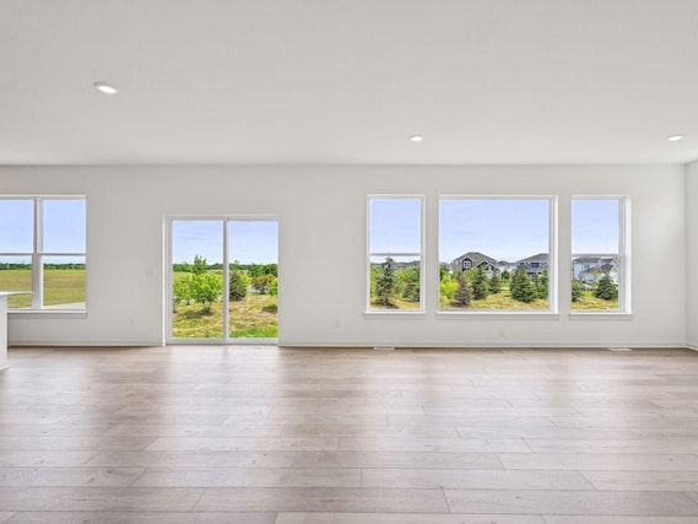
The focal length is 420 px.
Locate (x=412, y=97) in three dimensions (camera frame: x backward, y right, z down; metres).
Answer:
(-3.66, 0.56, -1.45)

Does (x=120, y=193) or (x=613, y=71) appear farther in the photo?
(x=120, y=193)

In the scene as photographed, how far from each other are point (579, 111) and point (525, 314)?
3.14m

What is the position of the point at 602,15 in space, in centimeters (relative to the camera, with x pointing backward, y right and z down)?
(-241, 150, -146)

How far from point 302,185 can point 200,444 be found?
165 inches

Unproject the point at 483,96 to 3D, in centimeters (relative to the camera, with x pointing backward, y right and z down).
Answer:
(-361, 118, -145)

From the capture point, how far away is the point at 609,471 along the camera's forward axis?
2367 mm

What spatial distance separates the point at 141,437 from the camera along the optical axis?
2.95 m

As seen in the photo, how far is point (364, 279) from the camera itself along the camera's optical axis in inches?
244

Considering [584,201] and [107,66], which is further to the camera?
[584,201]

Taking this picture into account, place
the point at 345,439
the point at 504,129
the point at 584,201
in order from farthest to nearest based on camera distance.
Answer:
1. the point at 584,201
2. the point at 504,129
3. the point at 345,439

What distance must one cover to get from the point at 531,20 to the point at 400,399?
9.90 feet

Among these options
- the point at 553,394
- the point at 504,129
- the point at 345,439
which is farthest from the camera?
the point at 504,129

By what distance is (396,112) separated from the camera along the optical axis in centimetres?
402

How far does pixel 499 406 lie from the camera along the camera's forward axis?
3.49 m

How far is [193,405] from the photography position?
3.62 meters

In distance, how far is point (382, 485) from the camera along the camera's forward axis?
2264mm

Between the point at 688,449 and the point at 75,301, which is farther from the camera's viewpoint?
the point at 75,301

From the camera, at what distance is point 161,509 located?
2075 millimetres

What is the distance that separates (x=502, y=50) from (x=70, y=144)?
16.6 ft

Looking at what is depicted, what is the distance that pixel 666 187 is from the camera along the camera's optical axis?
5.95 metres

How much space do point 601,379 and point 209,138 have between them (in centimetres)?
509

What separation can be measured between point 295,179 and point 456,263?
2.75 m
